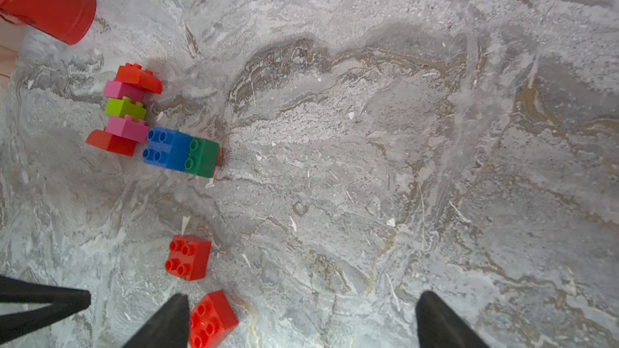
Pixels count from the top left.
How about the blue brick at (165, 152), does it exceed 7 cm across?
No.
